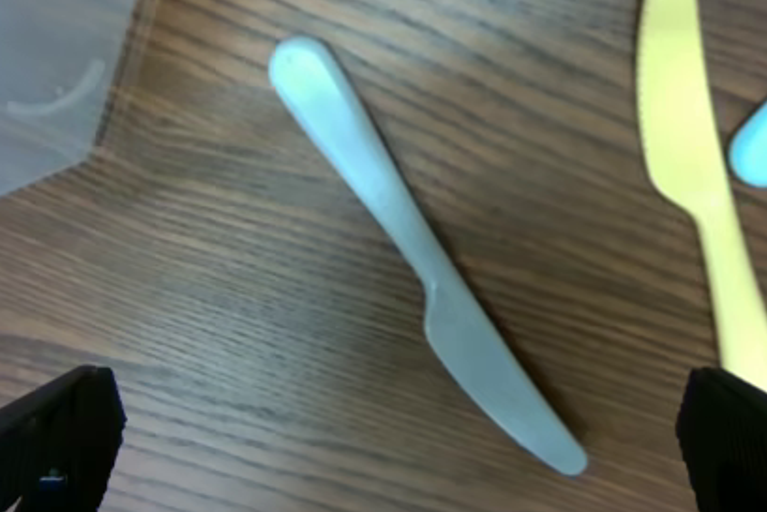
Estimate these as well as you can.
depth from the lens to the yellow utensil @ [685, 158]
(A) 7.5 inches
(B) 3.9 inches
(A) 7.5 inches

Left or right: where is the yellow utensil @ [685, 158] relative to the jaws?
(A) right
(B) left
(A) right

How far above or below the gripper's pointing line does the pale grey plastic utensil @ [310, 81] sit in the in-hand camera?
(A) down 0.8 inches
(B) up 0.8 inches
(B) up 0.8 inches

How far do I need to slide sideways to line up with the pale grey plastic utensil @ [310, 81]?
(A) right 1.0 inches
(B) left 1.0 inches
(B) left 1.0 inches

